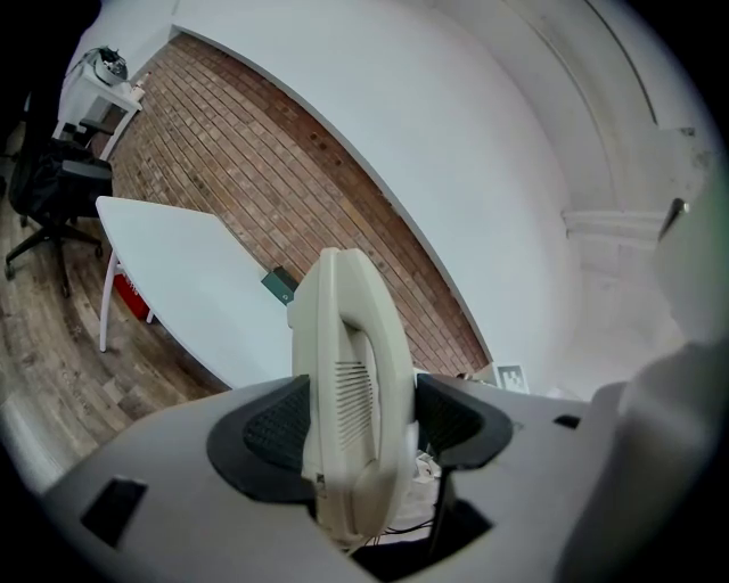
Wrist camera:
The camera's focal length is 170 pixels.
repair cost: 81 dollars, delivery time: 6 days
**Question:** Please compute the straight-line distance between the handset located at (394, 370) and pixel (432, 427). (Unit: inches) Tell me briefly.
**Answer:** About 1.4 inches, straight-line.

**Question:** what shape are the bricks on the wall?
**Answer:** rectangular

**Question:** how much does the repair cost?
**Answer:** 81 dollars

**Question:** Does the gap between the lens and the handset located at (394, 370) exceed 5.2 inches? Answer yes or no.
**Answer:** No

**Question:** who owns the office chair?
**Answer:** can't tell from the photo

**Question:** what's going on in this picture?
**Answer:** a gripper is holding a cream-colored telephone-like object in a room with a white table, a black office chair and a brick wall.

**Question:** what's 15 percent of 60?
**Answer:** 9

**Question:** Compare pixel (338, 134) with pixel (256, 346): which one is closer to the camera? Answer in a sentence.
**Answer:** Pretty sure it's pixel (256, 346).

